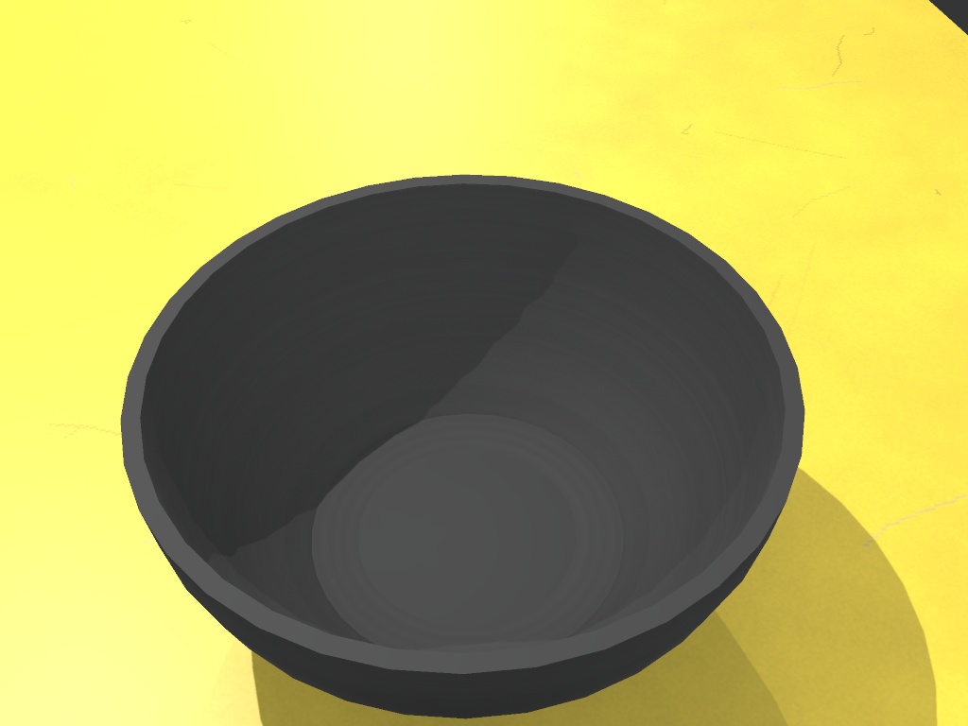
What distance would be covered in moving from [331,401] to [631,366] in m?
0.060

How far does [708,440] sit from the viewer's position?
0.674 feet

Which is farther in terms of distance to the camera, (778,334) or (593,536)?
(593,536)

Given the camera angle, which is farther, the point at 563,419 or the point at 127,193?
the point at 127,193

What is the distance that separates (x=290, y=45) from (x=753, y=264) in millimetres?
163

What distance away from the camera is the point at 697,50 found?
345mm

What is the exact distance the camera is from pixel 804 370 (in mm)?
249

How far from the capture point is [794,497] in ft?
0.735

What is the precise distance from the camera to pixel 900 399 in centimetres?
24.3

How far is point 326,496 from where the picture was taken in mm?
219

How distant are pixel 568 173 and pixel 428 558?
0.426 ft

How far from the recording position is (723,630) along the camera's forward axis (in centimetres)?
20.3

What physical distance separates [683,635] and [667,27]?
0.243m

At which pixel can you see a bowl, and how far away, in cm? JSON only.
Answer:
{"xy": [463, 440], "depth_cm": 22.9}

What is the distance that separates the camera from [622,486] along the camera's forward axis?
21.8 cm

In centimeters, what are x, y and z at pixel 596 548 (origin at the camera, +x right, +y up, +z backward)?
(2.1, -3.4, -21.0)

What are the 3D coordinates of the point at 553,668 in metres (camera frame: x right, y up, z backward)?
(0.009, -0.040, -0.148)

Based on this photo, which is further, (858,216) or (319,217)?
(858,216)
